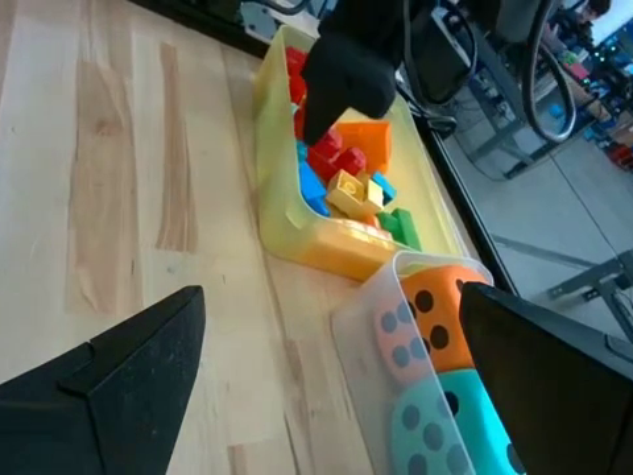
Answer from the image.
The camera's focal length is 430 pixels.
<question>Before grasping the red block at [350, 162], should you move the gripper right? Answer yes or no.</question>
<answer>yes</answer>
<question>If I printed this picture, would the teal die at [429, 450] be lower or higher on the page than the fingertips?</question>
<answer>lower</answer>
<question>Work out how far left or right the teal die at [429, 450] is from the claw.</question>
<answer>right by 6.9 cm</answer>
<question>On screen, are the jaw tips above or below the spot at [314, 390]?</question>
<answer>above</answer>
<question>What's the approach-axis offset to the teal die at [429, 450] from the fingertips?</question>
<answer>11.1 cm</answer>
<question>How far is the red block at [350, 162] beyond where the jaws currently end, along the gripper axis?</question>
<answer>32.9 cm</answer>
